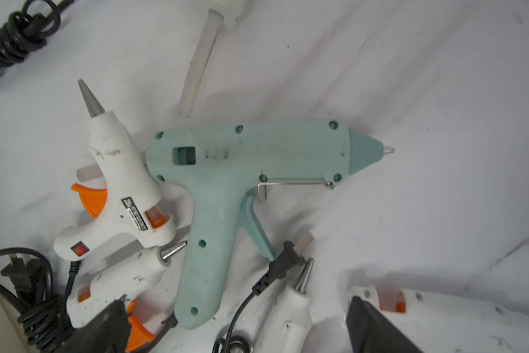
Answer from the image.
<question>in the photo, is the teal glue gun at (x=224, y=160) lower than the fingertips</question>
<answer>No.</answer>
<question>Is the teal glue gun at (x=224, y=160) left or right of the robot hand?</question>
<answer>From the hand's current position, the teal glue gun at (x=224, y=160) is to the left.</answer>
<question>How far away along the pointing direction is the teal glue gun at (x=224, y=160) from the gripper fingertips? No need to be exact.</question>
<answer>Projected onto the approach axis, the distance from the fingertips to the teal glue gun at (x=224, y=160) comes to 92 millimeters.</answer>
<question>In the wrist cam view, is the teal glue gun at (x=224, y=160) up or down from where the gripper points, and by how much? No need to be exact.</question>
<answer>For the arm to point straight at the teal glue gun at (x=224, y=160), its up/down shift in the gripper's own frame is 20 millimeters up.</answer>
